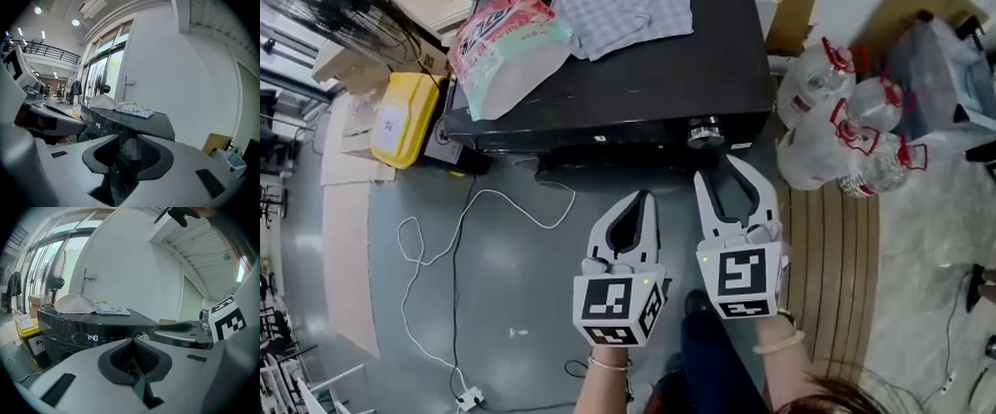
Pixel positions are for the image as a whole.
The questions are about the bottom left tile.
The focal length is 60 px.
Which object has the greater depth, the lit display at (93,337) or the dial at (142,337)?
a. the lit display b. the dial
b. the dial

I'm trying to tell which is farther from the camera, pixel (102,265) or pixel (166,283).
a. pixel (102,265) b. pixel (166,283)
b. pixel (166,283)

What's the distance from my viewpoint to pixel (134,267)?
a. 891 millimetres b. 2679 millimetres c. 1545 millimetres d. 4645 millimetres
a. 891 millimetres

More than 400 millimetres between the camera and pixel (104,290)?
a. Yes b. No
a. Yes

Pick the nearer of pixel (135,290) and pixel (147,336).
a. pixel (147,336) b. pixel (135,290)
a. pixel (147,336)

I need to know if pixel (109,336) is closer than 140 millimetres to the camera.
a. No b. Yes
a. No

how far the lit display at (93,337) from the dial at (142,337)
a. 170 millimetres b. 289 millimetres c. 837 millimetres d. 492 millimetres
a. 170 millimetres

